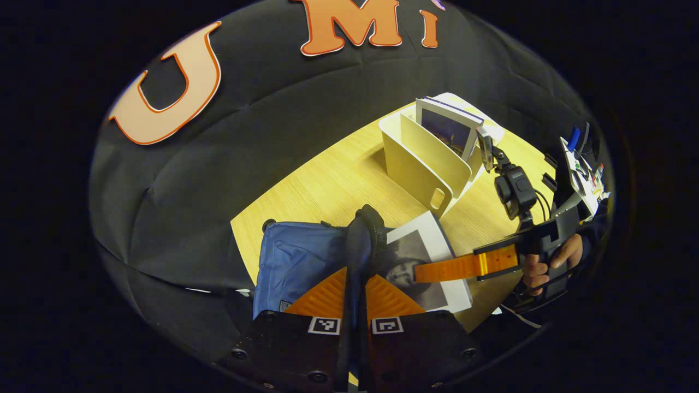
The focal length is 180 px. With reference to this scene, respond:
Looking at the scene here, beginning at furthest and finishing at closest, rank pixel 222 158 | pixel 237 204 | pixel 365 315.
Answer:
pixel 237 204 → pixel 222 158 → pixel 365 315

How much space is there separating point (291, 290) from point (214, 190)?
0.417 metres

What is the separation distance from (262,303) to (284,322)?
0.339m

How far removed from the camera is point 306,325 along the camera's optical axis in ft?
0.197

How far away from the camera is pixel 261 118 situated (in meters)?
0.385

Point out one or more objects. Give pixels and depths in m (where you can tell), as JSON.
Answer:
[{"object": "schoolbag", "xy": [297, 259], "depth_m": 0.348}, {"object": "bookshelf", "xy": [415, 164], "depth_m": 0.358}, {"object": "book", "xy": [420, 256]}]

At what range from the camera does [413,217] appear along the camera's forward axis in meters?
0.447

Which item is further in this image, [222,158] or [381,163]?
[381,163]

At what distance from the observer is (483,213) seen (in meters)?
0.398

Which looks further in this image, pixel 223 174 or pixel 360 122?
pixel 360 122

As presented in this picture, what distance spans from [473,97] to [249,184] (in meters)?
1.121

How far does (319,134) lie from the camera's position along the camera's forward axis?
56.5cm

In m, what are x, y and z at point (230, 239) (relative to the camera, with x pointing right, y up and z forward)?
(-0.486, -0.185, 0.589)

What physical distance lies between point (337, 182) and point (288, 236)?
0.278 m

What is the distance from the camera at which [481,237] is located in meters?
0.366

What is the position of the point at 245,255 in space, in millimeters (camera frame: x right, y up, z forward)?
(-340, -211, 484)

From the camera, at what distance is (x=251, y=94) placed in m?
0.304

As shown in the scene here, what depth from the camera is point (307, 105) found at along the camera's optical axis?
17.17 inches
